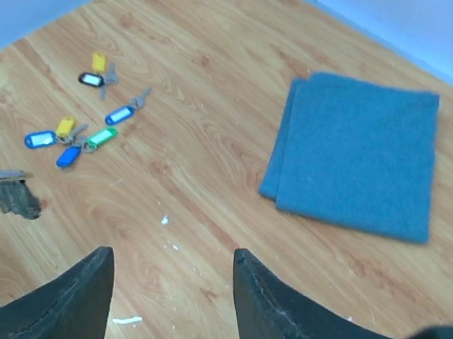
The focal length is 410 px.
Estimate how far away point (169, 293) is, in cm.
49.4
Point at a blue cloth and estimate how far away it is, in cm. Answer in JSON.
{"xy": [353, 160], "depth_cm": 55.5}
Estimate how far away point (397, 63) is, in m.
0.66
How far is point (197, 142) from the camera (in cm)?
60.7
